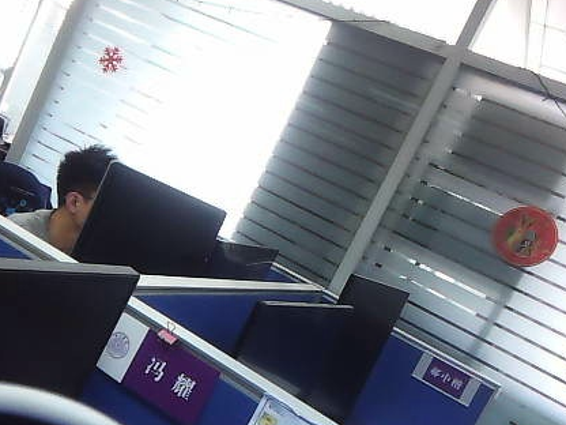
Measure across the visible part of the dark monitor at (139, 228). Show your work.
Actual span ≈ 27.5 cm
Edge pixels: (93, 209), (207, 257)
Apparent span = sqrt((207 - 93)^2 + (257 - 209)^2) = 124 px
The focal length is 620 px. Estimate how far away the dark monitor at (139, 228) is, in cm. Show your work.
Distance from the camera = focal length * actual span / apparent span = 620 * 27.5 / 124 = 137.5 cm
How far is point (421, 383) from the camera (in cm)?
178.3
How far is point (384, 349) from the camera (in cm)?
182.5
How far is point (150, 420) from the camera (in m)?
0.810
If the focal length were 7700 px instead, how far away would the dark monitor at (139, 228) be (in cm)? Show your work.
Distance from the camera = focal length * actual span / apparent span = 7700 * 27.5 / 124 = 1707.7 cm
